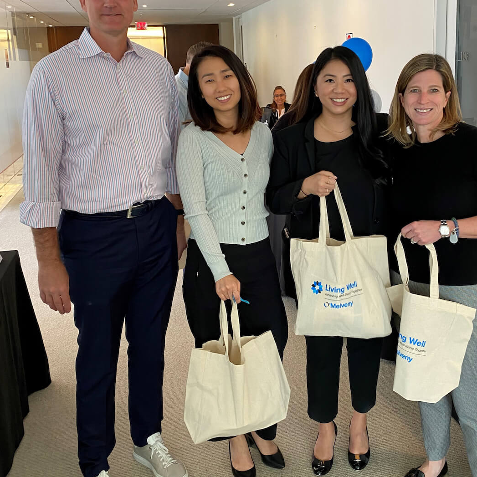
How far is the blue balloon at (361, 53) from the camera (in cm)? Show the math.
Endpoints: (346, 39), (370, 66)
Physical size ≈ 33.1 cm
Size in the image = sqrt((370 - 346)^2 + (66 - 39)^2) = 36 px
Focal length ≈ 570 px
Distance from the camera = focal length * physical size / size in the image = 570 * 33.1 / 36 = 524.1 cm
